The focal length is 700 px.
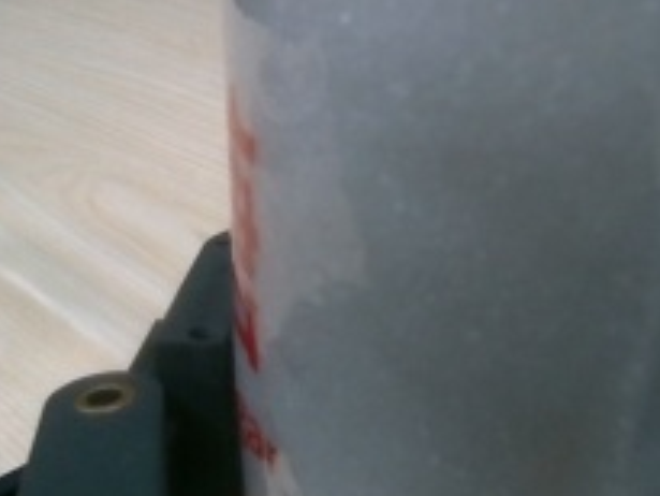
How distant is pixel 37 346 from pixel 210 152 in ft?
0.473

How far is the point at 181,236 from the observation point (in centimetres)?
28.7

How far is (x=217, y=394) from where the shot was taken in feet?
0.259

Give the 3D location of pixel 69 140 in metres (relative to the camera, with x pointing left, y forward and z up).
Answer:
(0.135, 0.364, 0.056)

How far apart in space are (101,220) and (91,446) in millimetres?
246

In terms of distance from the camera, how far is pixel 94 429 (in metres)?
0.070

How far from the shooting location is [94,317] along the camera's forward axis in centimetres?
24.7

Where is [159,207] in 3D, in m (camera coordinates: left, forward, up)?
(0.074, 0.307, 0.018)

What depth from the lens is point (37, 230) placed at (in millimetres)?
294

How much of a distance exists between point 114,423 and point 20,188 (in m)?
0.283

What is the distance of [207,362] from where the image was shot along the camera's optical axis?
0.079 metres

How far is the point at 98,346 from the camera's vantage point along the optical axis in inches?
9.21

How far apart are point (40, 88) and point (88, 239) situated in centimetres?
18.1

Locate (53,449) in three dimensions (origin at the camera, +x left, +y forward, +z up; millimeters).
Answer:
(26, 67, -19)

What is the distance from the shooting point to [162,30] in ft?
1.667

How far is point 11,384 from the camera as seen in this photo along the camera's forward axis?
22.0 cm

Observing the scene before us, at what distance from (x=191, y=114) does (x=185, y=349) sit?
0.326 m
